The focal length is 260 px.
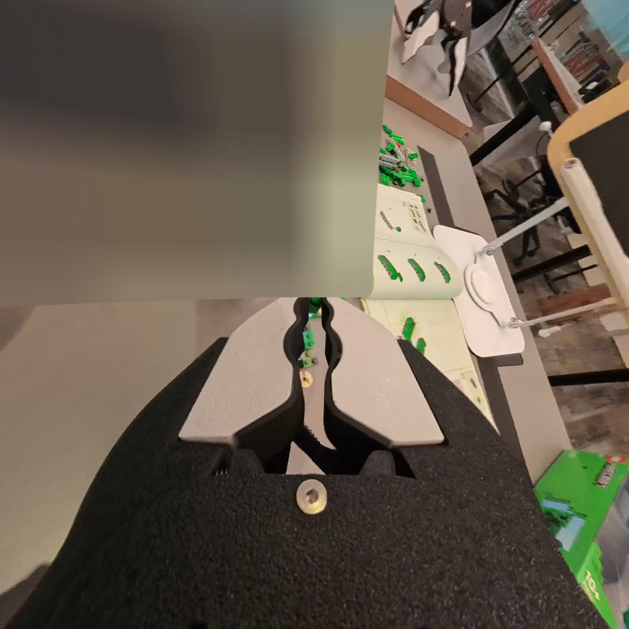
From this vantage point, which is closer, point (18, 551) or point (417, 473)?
point (417, 473)

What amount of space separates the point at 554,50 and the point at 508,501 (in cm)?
554.9

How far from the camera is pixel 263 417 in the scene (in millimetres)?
67

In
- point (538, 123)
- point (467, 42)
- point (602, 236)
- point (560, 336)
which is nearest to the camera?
point (602, 236)

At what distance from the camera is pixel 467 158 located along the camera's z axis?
61.5 cm

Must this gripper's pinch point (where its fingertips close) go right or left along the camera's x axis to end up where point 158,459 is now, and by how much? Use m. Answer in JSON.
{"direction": "left", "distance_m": 0.035}

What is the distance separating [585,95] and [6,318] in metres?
2.508

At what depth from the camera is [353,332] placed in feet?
0.321

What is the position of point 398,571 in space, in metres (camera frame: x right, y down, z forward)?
(0.013, 0.040, 0.041)

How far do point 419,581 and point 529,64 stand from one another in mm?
5779

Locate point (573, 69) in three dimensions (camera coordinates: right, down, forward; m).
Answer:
(3.107, -2.938, 3.166)

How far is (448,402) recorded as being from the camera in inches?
2.85

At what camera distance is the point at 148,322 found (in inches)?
8.08

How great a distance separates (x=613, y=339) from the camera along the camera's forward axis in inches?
106.29

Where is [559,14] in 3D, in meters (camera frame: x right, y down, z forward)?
(2.160, -2.639, 2.325)

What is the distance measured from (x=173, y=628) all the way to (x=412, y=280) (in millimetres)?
343

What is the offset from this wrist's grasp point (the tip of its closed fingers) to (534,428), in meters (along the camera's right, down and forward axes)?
(0.334, 0.183, 0.258)

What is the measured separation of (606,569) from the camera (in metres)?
0.249

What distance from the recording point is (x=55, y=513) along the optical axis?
15.3 centimetres

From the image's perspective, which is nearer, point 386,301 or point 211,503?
point 211,503

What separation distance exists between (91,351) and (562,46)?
5.556 metres

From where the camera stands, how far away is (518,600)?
0.126ft

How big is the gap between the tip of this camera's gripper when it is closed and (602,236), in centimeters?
36.9

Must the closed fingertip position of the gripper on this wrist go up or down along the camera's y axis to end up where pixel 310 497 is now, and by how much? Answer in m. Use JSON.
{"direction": "down", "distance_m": 0.045}

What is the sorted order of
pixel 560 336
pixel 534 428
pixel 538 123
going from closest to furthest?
pixel 534 428 → pixel 538 123 → pixel 560 336

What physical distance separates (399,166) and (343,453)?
0.499 m

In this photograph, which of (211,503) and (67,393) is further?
(67,393)
